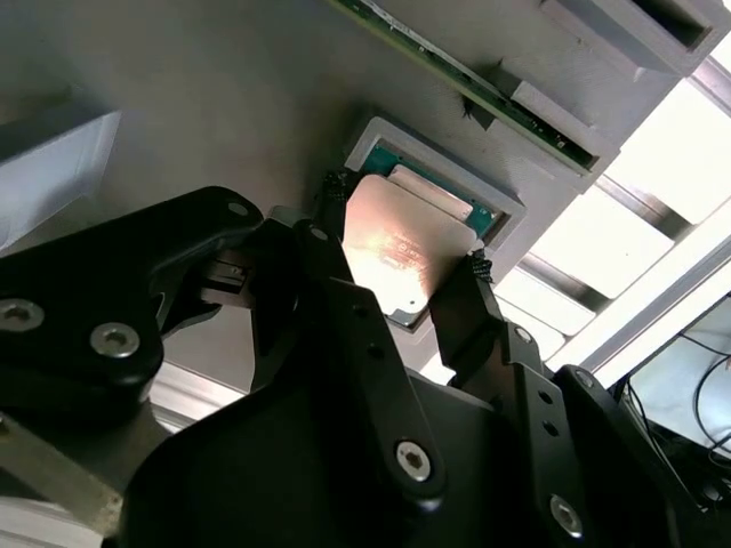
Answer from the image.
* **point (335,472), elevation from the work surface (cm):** 10
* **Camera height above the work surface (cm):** 14
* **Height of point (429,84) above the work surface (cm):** 0
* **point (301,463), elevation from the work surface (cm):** 10
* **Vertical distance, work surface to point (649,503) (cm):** 10
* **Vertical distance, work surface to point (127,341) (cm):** 9
